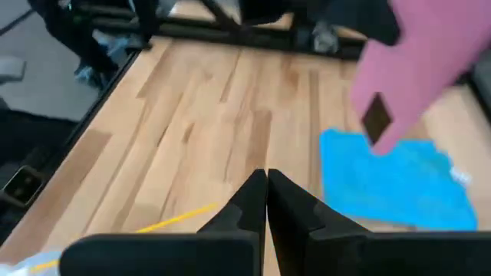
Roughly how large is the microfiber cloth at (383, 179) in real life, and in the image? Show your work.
True size ≈ 20.5 cm
Endpoints: (322, 172), (464, 189)
Apparent size = √((464 - 322)² + (189 - 172)²) = 143 px
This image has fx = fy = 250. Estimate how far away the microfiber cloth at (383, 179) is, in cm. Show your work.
Depth = focal length · true size / apparent size = 250 · 20.5 / 143 = 35.8 cm
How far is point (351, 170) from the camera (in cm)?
38.0
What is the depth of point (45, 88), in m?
1.52
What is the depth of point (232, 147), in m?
0.41
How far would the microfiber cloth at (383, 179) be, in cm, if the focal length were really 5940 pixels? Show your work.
Depth = focal length · true size / apparent size = 5940 · 20.5 / 143 = 851.5 cm
